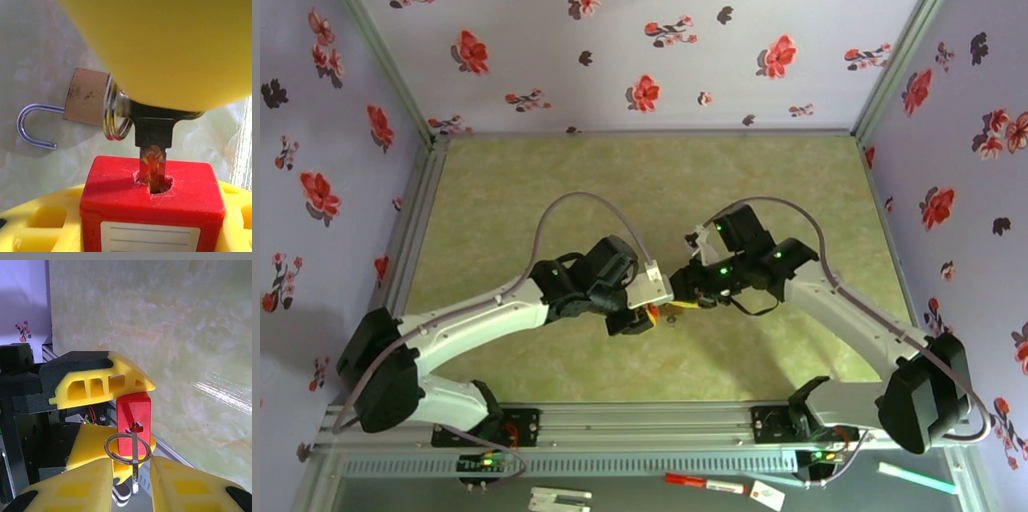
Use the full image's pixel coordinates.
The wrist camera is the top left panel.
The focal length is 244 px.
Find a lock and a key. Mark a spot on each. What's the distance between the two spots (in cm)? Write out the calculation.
Lock: at (195, 193), depth ≈ 6.8 cm
Key: at (151, 161), depth ≈ 7.0 cm
Offset in the image plane ≈ 1.5 cm
Depth offset = 7.0 - 6.8 = 0.2 cm
Distance = sqrt(offset in the image plane^2 + depth offset^2) = sqrt(1.5^2 + 0.2^2) = 1.5 cm
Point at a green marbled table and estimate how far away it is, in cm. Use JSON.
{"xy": [3, 35], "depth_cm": 24.1}
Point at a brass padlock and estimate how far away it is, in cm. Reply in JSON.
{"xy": [87, 97], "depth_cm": 21.0}
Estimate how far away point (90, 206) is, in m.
0.064
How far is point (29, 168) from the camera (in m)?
0.216
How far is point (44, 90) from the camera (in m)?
0.229
